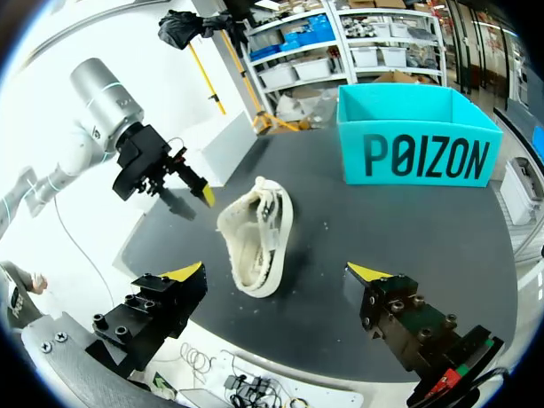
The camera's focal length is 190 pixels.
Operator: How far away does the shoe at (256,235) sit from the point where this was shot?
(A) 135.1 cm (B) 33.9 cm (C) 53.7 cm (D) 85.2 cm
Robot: B
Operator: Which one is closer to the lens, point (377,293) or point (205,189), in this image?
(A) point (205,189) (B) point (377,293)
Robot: B
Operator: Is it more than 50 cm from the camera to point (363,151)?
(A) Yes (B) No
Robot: B
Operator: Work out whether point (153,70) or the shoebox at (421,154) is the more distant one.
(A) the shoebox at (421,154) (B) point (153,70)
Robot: B
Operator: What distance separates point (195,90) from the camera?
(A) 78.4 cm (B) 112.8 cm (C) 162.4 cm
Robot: C
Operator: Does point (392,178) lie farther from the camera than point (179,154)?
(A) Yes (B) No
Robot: A
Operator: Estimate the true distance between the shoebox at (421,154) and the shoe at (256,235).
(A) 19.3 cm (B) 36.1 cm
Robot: B
